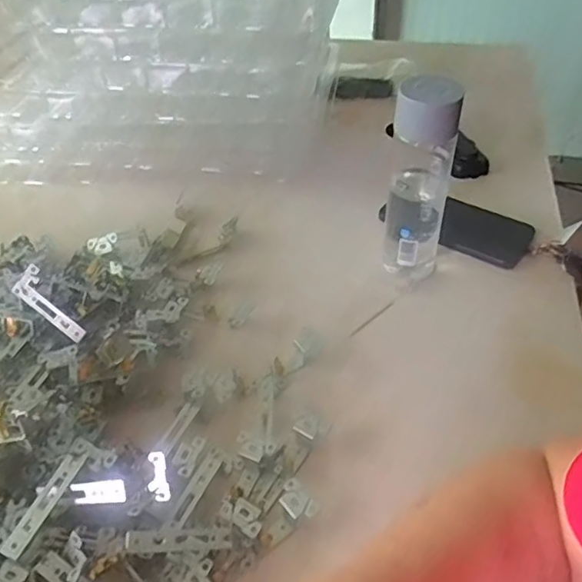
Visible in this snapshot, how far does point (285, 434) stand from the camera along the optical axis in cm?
46.6

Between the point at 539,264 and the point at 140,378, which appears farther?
the point at 539,264

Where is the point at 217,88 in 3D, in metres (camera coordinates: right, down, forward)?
(-0.082, -0.227, 0.628)

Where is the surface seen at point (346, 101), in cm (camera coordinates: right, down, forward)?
(9.0, -30.7, 90.5)

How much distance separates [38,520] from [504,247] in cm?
56.0

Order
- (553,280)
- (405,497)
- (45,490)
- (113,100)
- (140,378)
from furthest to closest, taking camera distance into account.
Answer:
(113,100) > (553,280) > (140,378) > (405,497) > (45,490)

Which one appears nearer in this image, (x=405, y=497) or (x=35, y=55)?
(x=405, y=497)

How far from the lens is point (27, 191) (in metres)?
0.750

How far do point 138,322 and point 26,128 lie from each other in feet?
1.134

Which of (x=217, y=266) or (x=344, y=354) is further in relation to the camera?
(x=217, y=266)

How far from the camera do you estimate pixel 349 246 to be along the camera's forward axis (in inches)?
25.45

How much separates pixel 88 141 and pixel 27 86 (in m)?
0.089

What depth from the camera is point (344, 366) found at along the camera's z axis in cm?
52.6

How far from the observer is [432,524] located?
29.0 cm

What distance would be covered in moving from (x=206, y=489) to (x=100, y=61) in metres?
0.476

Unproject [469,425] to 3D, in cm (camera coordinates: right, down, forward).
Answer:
(15.2, 11.4, 47.7)

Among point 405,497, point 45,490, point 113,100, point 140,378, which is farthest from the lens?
point 113,100

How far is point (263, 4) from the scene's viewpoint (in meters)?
0.553

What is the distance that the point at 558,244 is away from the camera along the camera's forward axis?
60.1 cm

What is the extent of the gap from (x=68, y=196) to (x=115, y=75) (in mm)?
190

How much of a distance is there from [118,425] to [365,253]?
320mm

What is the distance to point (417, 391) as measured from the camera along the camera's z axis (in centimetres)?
50.7

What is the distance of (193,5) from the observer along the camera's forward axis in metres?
0.566
